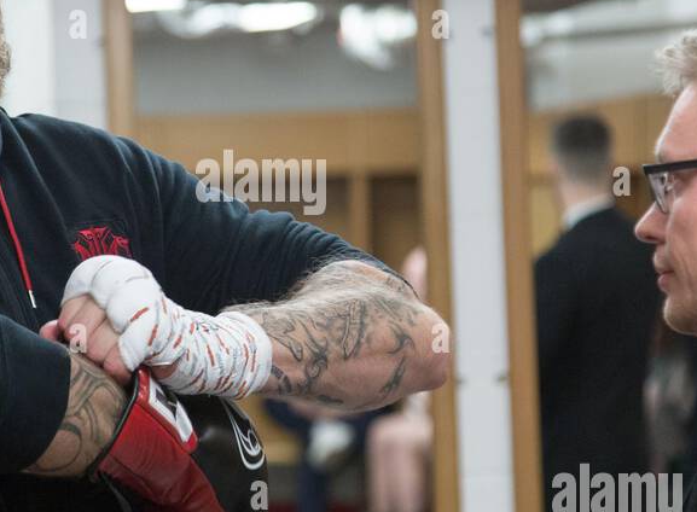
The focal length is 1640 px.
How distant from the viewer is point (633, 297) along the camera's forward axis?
173 inches

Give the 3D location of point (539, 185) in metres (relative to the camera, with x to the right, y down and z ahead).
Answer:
(1.01, -0.38, 8.78)

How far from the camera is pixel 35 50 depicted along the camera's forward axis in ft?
14.4

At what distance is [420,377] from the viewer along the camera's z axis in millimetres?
1665

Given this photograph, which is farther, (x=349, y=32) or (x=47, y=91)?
(x=349, y=32)

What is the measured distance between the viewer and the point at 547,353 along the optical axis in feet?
14.6

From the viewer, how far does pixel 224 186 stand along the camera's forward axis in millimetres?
4930

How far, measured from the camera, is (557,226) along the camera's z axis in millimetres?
8679

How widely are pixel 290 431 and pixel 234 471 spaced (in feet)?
20.2

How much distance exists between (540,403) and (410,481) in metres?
2.21

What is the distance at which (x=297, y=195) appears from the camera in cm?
706

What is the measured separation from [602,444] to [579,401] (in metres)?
0.13

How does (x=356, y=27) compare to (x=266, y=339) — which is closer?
(x=266, y=339)

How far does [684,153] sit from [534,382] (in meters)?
2.94

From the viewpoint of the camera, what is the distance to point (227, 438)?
5.01 ft

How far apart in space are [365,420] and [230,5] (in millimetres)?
2263

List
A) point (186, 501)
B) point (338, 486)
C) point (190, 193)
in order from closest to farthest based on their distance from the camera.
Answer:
point (186, 501) → point (190, 193) → point (338, 486)

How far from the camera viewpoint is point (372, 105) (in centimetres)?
878

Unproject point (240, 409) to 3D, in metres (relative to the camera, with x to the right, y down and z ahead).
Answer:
(-0.10, 0.15, 1.59)

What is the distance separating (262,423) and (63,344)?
7.18 m

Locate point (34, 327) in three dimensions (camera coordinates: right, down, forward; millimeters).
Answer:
(-307, 70, 1588)

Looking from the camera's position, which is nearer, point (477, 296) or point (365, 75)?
point (477, 296)

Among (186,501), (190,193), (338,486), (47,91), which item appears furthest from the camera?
(338,486)
